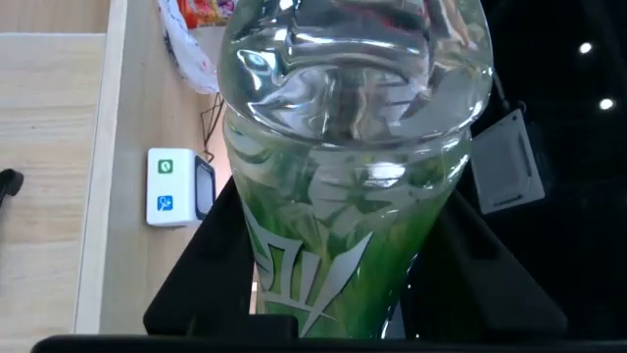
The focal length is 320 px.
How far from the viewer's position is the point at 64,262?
0.264 metres

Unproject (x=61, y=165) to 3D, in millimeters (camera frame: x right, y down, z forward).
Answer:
(-230, -10, 290)

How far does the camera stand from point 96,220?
11.56 inches

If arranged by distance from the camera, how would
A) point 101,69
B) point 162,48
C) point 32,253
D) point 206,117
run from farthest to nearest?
point 206,117 → point 162,48 → point 101,69 → point 32,253

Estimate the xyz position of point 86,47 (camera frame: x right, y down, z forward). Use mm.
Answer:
(-239, -135, 334)

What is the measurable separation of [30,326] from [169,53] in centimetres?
45.9

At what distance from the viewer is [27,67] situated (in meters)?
0.321

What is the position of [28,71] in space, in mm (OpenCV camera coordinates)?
(-286, -105, 320)

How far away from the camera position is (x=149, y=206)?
0.369 meters

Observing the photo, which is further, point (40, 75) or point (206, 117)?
point (206, 117)

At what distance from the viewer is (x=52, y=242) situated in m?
0.268

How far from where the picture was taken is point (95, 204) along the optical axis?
29.7 centimetres

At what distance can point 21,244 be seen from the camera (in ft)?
0.869

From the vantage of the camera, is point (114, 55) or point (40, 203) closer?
point (40, 203)

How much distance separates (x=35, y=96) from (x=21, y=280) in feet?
0.574

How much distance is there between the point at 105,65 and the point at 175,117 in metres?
0.256

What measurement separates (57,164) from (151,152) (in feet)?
0.344

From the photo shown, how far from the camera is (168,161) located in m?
0.388

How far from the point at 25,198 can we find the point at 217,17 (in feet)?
1.602

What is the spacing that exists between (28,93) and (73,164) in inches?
3.68

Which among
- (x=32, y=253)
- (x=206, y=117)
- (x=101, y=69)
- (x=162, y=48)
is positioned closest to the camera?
(x=32, y=253)

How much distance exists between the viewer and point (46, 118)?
0.997 feet
